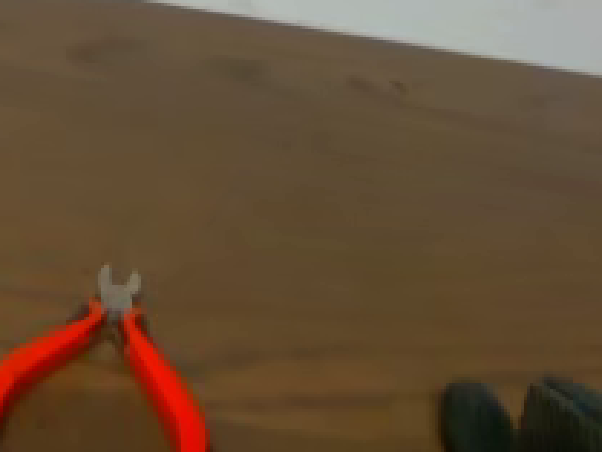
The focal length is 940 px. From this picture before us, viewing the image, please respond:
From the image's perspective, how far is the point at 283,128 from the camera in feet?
1.686

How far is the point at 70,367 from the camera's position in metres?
0.332

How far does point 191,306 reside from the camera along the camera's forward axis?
378 millimetres

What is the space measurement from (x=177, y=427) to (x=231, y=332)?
66 mm

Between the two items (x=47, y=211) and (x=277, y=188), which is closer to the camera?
(x=47, y=211)

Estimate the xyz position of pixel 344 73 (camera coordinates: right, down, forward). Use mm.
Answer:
(24, -94, 591)

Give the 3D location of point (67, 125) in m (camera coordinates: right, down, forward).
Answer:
(-0.116, -0.049, 0.457)

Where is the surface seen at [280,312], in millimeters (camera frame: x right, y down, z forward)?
(-10, 34, 392)

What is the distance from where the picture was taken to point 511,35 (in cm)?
65.3

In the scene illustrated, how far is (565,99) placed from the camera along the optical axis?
0.642 meters

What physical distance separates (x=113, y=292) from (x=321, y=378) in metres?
0.083

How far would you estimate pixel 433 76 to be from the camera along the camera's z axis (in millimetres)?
620

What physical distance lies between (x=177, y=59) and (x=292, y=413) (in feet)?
0.870

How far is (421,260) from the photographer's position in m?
0.450

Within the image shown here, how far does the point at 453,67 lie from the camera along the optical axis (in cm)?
63.6

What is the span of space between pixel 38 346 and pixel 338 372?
11.6cm

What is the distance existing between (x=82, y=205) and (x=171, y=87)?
0.130 meters

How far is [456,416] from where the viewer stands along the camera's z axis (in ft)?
1.173

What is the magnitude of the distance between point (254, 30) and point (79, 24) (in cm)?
11.7
